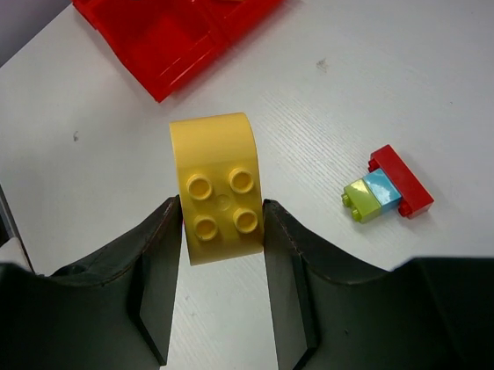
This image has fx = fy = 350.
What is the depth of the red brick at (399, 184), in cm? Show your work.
Actual size ≈ 6.4 cm
Edge pixels: (374, 153), (421, 211)
Apparent size = √((421 − 374)² + (211 − 153)²) = 75 px
Depth = focal length × actual size ÷ apparent size = 350 × 6.4 ÷ 75 = 29.9 cm
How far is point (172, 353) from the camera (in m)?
0.339
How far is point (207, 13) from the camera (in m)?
0.421
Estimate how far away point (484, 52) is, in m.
0.350
